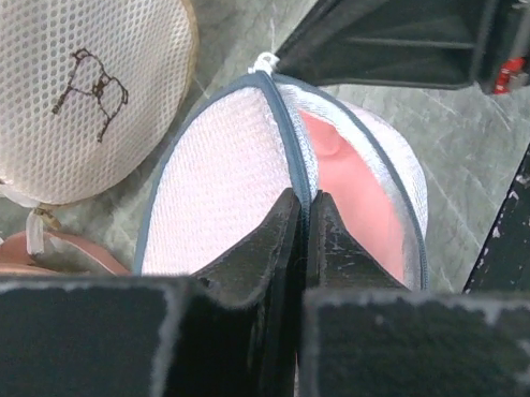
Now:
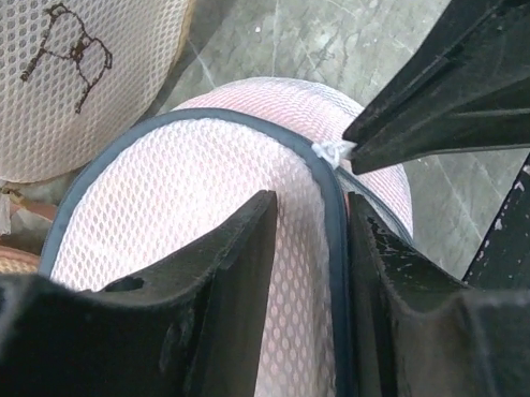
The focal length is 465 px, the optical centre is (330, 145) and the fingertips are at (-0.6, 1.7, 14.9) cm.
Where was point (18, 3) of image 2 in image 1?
[50, 49]
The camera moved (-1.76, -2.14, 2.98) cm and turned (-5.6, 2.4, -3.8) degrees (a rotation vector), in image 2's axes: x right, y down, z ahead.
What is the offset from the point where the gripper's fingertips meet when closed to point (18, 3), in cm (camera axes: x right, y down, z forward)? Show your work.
Same point in image 1: (50, 49)
Lens distortion: small
Without the rotation = (50, 49) rotated by (5.6, -2.4, 3.8) degrees = (23, -23)
Disparity in y = -23 - 3 = -26 px
Pixels from centre = -23 - 145 = -168 px
Depth = (focal length × move down - pixels from centre × move ahead) / disparity = (465 × (-2.14) - (-168) × 2.98) / (-26) = (-995.1 - (-500.64)) / (-26) = -494.46 / (-26) = 19.0 cm
Right of the camera ≈ -12.9 cm
Down from the camera ≈ -5.9 cm
Offset = (right, down, depth) - fingertips = (-12.9, -5.9, 19.0) - (-0.6, 1.7, 14.9) = (-12.3, -7.6, 4.1) cm
Is that point where the fingertips would close? no
